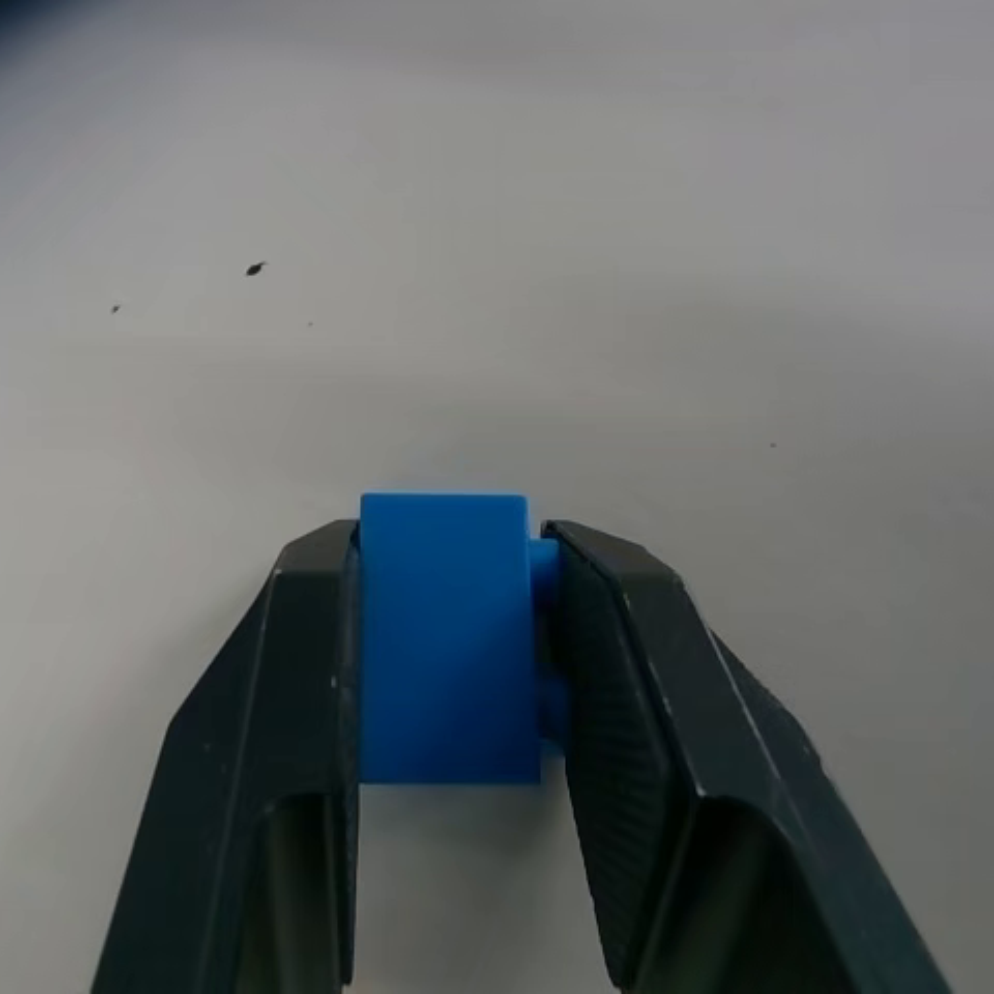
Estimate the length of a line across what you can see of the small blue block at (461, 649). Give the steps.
Real size: about 3.0 cm
Endpoints: (460, 493), (463, 782)
Apparent size = sqrt((463 - 460)^2 + (782 - 493)^2) = 289 px
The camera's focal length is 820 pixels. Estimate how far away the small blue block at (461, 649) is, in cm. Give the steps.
Depth = focal length * real size / apparent size = 820 * 3.0 / 289 = 8.5 cm
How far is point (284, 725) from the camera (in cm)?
6.3
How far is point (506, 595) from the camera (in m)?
0.09
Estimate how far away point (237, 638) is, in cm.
7.0
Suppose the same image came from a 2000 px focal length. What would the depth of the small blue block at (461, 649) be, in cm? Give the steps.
Depth = focal length * real size / apparent size = 2000 * 3.0 / 289 = 20.8 cm
